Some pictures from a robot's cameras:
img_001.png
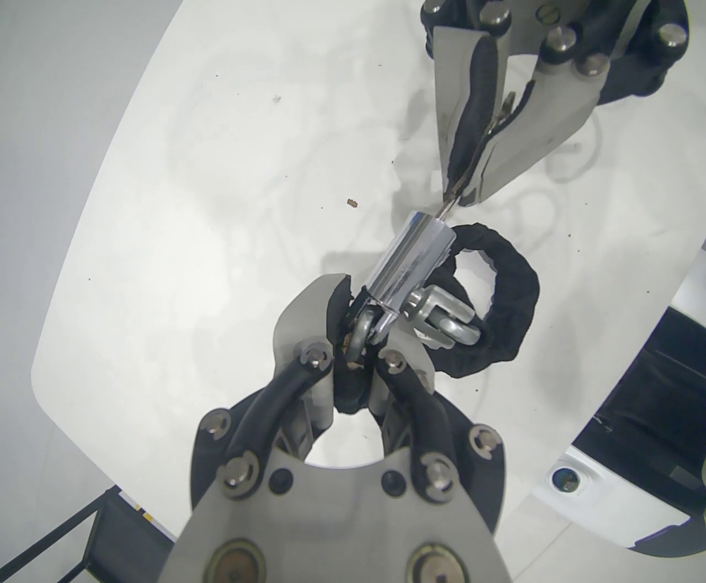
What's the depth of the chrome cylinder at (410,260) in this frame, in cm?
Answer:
Depth: 9.6 centimeters.
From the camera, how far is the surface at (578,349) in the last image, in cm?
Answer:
Depth: 22.0 centimeters.
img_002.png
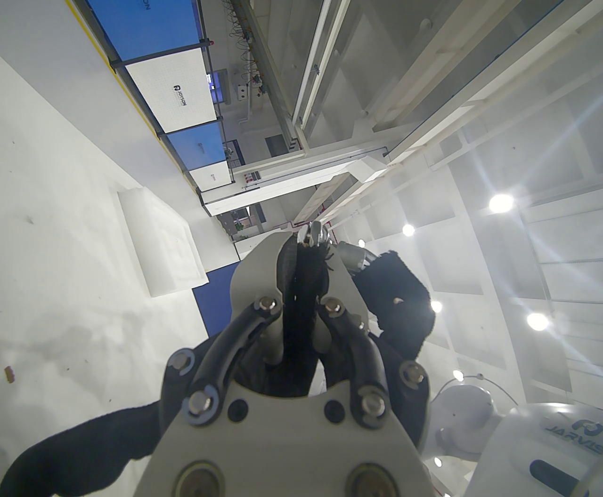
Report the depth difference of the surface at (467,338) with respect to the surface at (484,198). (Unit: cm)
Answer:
Around 84.2 centimeters deeper.
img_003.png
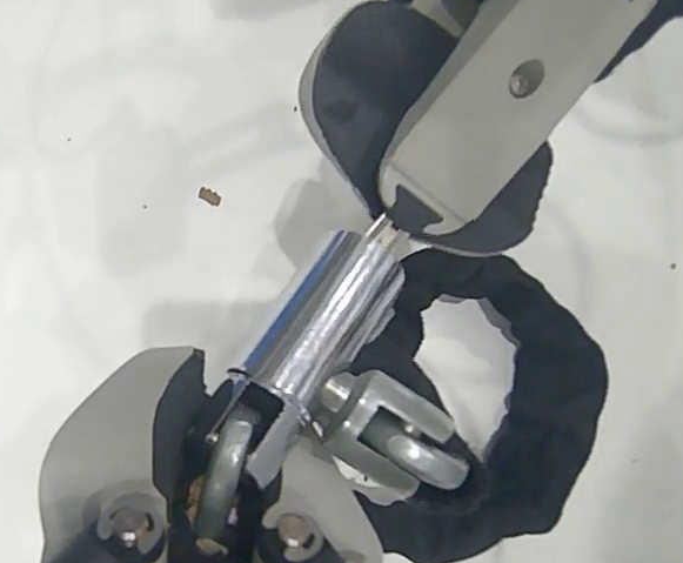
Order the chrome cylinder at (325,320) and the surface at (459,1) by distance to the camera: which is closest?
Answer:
the chrome cylinder at (325,320)
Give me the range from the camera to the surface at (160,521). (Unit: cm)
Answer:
Somewhere near 7.3 centimeters.
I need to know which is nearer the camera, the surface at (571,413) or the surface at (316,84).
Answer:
Going with the surface at (316,84).
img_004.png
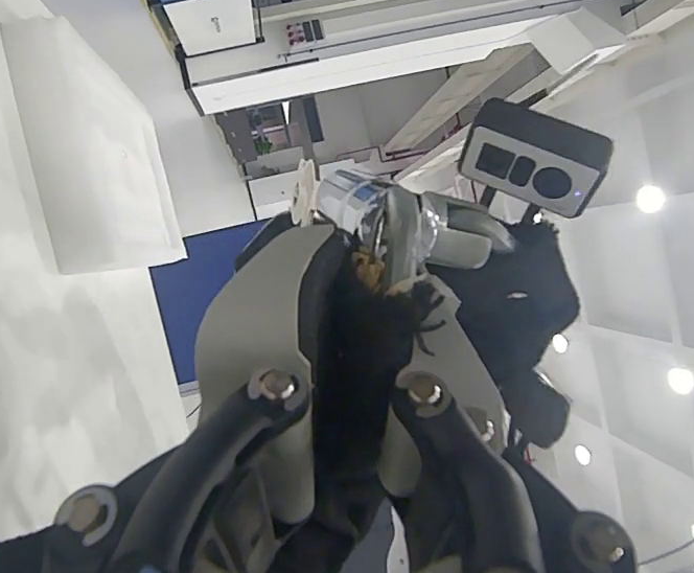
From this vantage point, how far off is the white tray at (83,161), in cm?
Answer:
Roughly 37.9 centimeters from the viewpoint.
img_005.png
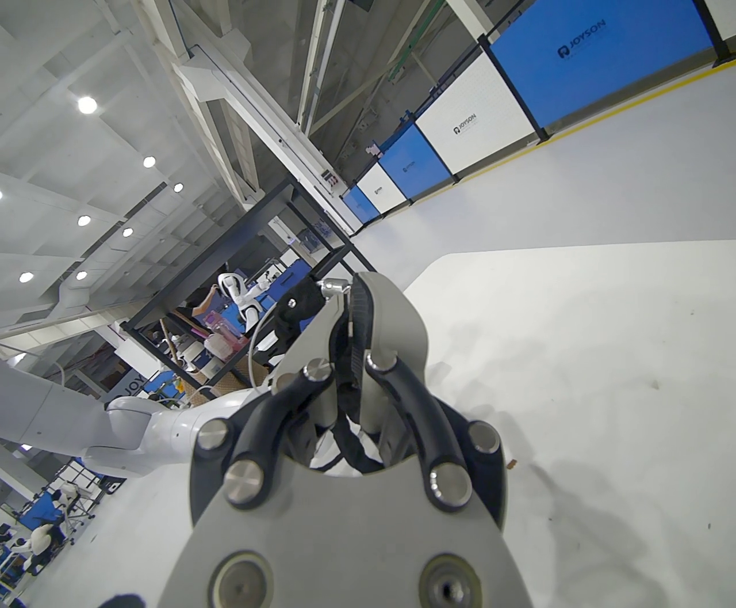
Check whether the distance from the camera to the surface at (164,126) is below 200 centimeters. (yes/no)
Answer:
no
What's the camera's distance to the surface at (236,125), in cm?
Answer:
Estimated at 518.4 centimeters.
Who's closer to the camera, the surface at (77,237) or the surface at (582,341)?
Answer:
That's the surface at (582,341).
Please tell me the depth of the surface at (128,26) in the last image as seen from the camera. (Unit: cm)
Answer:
Somewhere near 265.1 centimeters.
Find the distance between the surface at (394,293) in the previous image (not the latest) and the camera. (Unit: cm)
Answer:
I'd say 11.7 centimeters.
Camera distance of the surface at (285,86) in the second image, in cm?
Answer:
Approximately 564.0 centimeters.
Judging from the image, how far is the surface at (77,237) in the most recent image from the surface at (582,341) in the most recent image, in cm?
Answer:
Estimated: 664.8 centimeters.
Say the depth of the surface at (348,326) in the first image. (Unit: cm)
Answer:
Its depth is about 10.4 centimeters.
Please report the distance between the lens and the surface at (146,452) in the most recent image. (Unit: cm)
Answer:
About 37.2 centimeters.
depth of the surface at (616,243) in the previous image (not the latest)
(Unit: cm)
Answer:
It's about 548.2 centimeters away.
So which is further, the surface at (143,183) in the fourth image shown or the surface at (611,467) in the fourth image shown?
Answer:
I think the surface at (611,467) in the fourth image shown.
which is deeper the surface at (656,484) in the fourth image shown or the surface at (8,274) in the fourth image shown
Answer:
The surface at (656,484) in the fourth image shown lies farther out.
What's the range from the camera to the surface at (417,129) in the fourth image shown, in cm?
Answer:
I'd estimate 740.3 centimeters.
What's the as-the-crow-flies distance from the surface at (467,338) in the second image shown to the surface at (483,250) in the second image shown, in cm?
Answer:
It's about 188.1 centimeters.
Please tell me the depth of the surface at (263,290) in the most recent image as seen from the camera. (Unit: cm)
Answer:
About 321.4 centimeters from the camera.
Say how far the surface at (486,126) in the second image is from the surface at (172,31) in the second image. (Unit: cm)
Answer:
That's roughly 453.4 centimeters.
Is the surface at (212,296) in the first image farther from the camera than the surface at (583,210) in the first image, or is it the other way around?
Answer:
The surface at (212,296) in the first image sits farther back.
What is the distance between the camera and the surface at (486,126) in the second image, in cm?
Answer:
The surface at (486,126) in the second image sits about 319.7 centimeters away.
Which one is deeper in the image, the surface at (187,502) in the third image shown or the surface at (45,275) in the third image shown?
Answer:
The surface at (45,275) in the third image shown is further.
